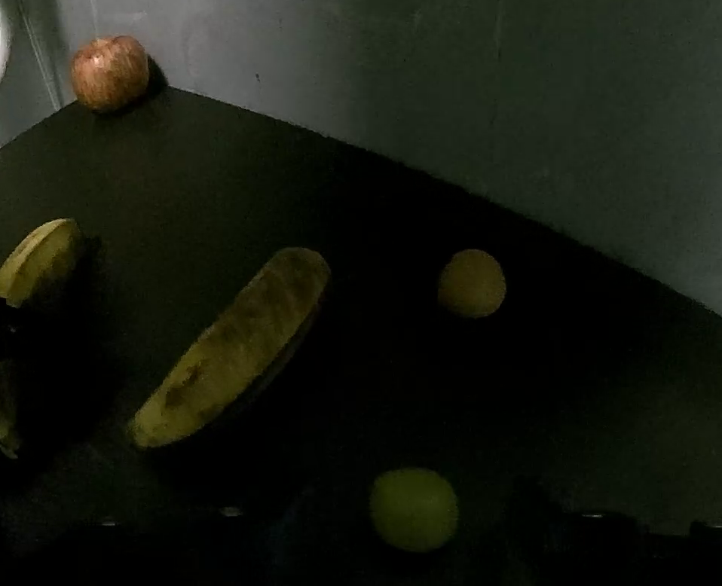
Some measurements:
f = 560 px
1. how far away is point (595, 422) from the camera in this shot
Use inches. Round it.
7 in
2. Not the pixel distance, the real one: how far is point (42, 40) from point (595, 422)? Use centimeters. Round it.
69 cm
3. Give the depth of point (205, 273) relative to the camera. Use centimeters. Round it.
26 cm
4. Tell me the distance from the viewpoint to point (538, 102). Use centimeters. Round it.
23 cm
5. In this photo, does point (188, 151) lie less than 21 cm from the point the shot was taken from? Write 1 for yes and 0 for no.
0
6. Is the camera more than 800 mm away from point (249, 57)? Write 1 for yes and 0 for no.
0
